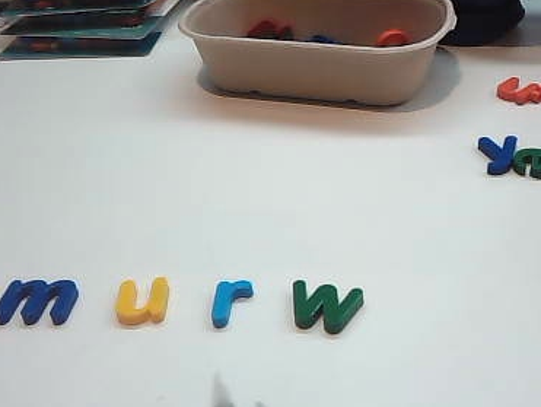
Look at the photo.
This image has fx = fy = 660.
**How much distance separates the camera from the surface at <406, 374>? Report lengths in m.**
0.265 m

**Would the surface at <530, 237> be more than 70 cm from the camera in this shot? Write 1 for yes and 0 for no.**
0

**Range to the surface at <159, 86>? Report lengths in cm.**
49.4 cm

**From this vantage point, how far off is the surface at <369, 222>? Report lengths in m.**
0.344 m

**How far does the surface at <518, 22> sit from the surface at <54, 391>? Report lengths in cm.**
42.3 cm

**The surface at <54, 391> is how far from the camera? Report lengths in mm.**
277 mm

